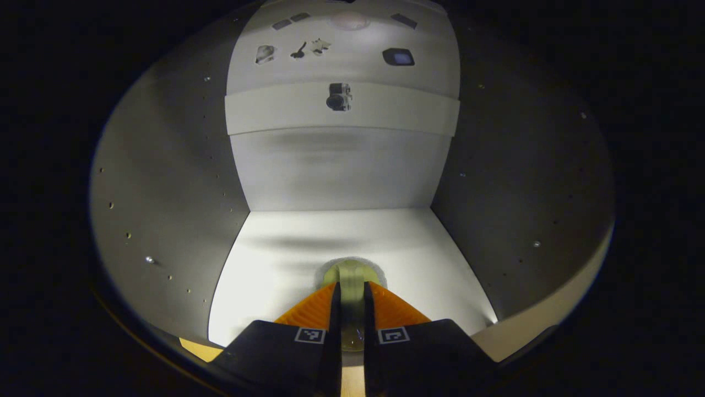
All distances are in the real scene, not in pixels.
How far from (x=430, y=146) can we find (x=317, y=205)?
227mm

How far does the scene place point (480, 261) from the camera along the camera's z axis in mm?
181

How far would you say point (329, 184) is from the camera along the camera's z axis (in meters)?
0.29

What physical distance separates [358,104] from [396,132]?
0.07m

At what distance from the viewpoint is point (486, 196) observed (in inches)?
7.12

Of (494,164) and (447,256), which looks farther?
(447,256)

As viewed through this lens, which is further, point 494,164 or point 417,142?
point 417,142

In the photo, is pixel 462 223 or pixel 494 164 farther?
pixel 462 223

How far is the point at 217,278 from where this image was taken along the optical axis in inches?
6.32

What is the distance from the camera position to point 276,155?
0.801 ft

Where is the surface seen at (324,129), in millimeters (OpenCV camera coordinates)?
(-38, -116, 231)

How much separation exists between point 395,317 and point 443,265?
16.6 centimetres

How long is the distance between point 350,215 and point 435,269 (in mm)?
173

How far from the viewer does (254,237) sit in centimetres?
24.3

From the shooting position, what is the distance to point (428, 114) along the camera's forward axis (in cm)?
22.3

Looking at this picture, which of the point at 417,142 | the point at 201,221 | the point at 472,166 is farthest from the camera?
the point at 417,142

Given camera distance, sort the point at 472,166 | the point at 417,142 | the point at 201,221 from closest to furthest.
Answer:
the point at 201,221, the point at 472,166, the point at 417,142

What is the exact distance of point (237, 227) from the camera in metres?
0.24

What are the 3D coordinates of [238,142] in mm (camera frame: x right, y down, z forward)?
(-175, -103, 219)

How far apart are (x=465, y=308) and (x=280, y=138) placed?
0.36 meters

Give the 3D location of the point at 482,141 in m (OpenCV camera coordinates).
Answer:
(0.177, -0.091, 0.176)

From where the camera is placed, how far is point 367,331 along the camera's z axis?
0.07 metres

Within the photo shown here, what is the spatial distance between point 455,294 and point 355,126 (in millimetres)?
293
